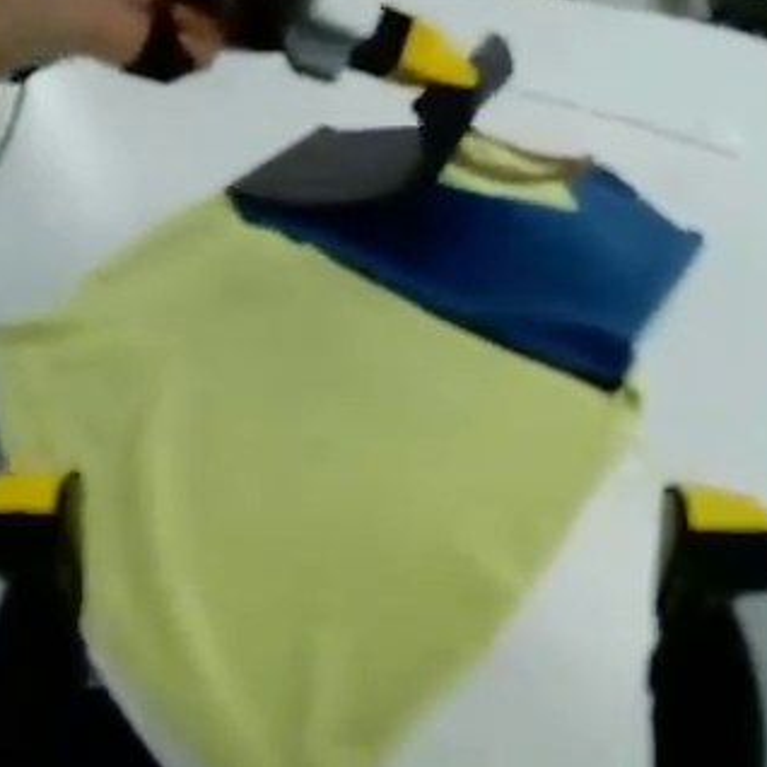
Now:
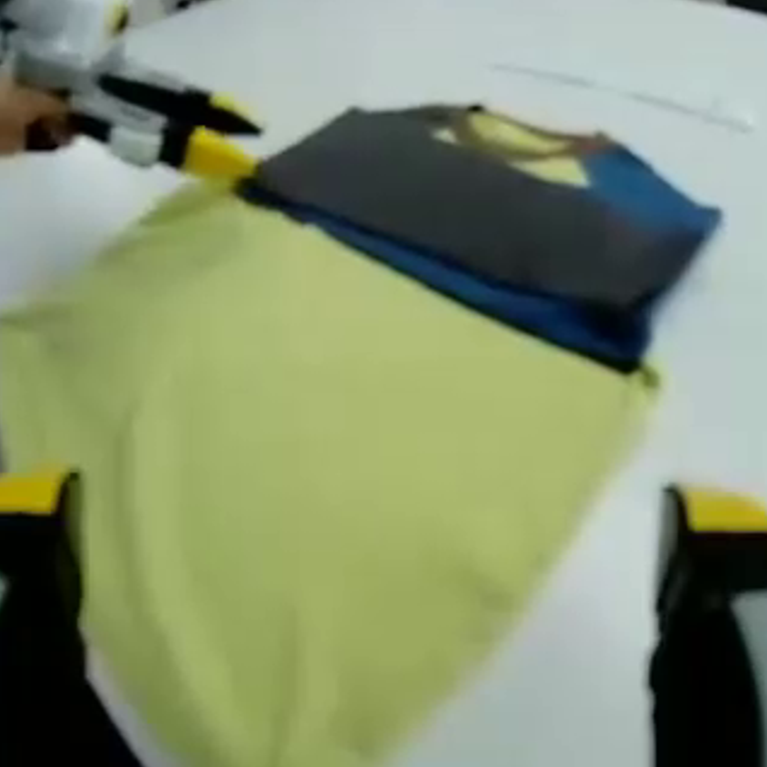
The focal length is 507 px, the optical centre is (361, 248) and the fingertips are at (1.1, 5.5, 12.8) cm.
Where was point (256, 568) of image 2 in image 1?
[266, 575]
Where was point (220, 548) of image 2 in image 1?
[230, 556]
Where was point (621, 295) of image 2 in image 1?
[606, 316]
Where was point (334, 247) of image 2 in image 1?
[329, 266]
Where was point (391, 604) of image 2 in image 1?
[394, 610]
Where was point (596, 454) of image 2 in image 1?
[582, 469]
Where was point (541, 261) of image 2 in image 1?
[529, 282]
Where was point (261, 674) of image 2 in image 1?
[273, 676]
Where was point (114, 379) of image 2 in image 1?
[118, 391]
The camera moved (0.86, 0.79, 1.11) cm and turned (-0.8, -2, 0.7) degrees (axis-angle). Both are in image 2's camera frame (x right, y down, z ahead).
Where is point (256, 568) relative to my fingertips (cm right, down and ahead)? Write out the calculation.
Match in image 1: (266, 575)
Lens distortion: significant, but it mostly cancels in the depth
With the camera's turn undone = (266, 575) rotated by (0.8, 2, -0.7) degrees = (289, 564)
Parallax in x = 289 - 256 = 33 px
Pixels from centre = 289 - 361 = -72 px
Depth = (focal length * move right - pixels from centre * move ahead) / parallax = (507 * 0.86 - (-72) * 1.11) / 33 = (436.02 - (-79.92)) / 33 = 515.94 / 33 = 15.6 cm
Right of the camera ≈ -3.8 cm
Down from the camera ≈ 11.7 cm
Offset = (right, down, depth) - fingertips = (-3.8, 11.7, 15.6) - (1.1, 5.5, 12.8) = (-4.9, 6.2, 2.8) cm
Would the fingertips close on that exact spot? no
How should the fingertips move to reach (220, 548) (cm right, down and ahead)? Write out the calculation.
Match in image 1: (230, 556)
Lens distortion: significant, but it mostly cancels in the depth
With the camera's turn undone = (230, 556) rotated by (0.8, 2, -0.7) degrees = (253, 545)
Parallax in x = 253 - 220 = 33 px
Pixels from centre = 253 - 361 = -108 px
Depth = (focal length * move right - pixels from centre * move ahead) / parallax = (507 * 0.86 - (-108) * 1.11) / 33 = (436.02 - (-119.88)) / 33 = 555.9 / 33 = 16.8 cm
Right of the camera ≈ -5.5 cm
Down from the camera ≈ 11.8 cm
Offset = (right, down, depth) - fingertips = (-5.5, 11.8, 16.8) - (1.1, 5.5, 12.8) = (-6.6, 6.3, 4.0) cm
Would the fingertips close on that exact spot? no
